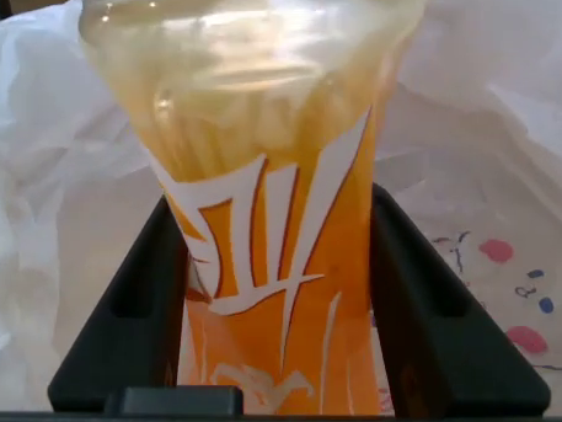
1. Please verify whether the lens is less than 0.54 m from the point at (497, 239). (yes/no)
yes
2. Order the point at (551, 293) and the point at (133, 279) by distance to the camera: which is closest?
Closer: the point at (133, 279)
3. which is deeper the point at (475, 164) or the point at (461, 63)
My answer is the point at (475, 164).
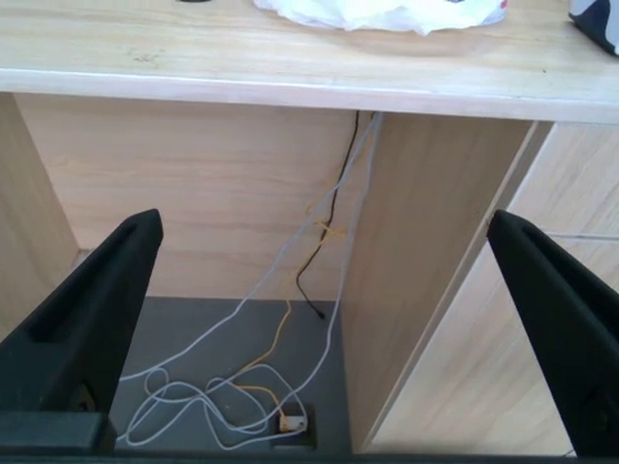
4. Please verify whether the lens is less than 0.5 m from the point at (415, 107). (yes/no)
yes
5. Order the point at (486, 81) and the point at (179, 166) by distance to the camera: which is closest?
Closer: the point at (486, 81)
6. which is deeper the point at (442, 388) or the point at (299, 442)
My answer is the point at (299, 442).
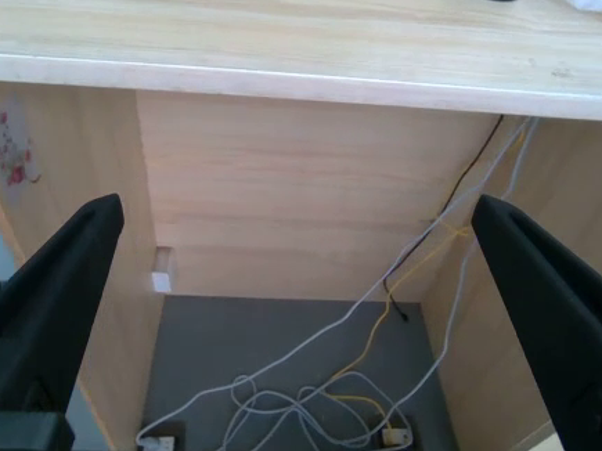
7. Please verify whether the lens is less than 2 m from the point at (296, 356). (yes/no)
yes
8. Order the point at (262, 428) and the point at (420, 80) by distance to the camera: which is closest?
Closer: the point at (420, 80)
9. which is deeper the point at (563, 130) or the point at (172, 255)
My answer is the point at (172, 255).
